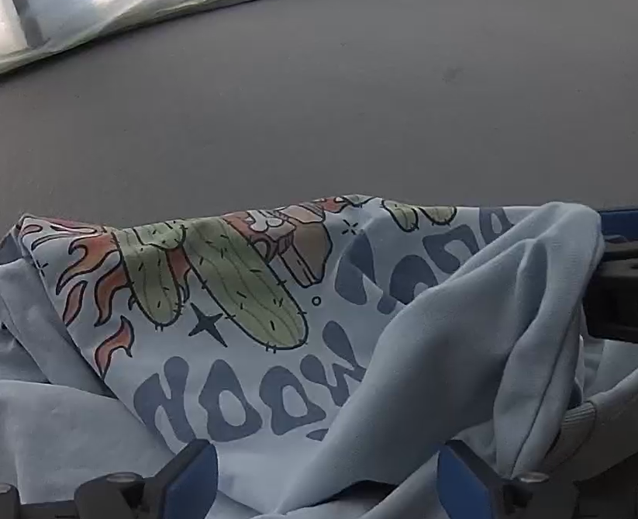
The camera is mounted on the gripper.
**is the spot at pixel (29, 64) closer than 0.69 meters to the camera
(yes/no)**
Yes

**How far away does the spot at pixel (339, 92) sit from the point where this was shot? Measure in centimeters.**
Around 43.8 centimeters

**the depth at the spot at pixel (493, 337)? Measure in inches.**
Around 5.7 inches

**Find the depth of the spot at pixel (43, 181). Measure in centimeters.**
Around 38.8 centimeters

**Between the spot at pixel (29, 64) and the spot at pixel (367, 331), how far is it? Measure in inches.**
Around 16.9 inches

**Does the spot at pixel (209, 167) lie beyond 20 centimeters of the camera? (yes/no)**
Yes

